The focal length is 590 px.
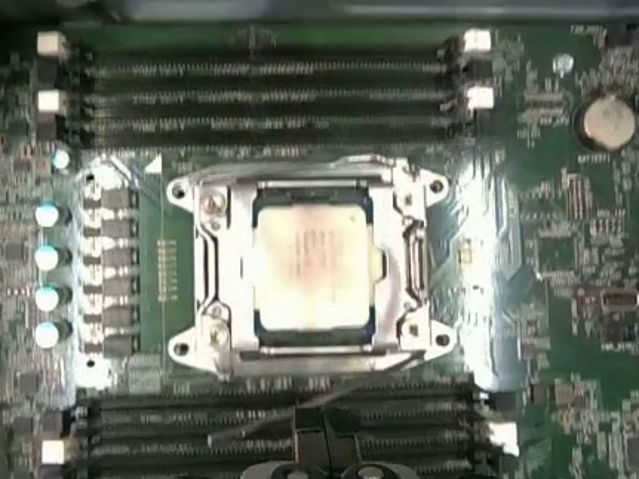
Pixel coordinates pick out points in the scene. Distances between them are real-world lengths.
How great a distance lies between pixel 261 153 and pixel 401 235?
2.29 inches

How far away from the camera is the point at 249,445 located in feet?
0.685

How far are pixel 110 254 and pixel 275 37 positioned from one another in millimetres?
98

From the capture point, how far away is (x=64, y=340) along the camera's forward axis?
0.204 m

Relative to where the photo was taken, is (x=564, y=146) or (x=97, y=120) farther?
(x=564, y=146)

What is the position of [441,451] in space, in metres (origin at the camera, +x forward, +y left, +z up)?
(0.215, -0.043, -0.075)

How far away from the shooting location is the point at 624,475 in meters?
0.226

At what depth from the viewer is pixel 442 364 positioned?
219 millimetres

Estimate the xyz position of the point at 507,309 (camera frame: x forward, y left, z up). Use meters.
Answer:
(0.223, -0.069, -0.026)

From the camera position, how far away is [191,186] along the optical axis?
20.9cm

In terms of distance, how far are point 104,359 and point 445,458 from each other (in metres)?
0.125

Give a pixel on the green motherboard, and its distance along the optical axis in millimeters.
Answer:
[558,278], 225 millimeters

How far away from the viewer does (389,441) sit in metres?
0.213

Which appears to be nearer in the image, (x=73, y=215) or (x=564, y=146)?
(x=73, y=215)

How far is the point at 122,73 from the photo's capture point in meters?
0.207

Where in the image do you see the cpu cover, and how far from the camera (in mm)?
(214, 270), 206 mm

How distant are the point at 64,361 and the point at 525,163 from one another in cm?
18.3

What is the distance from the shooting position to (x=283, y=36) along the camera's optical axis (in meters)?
0.214
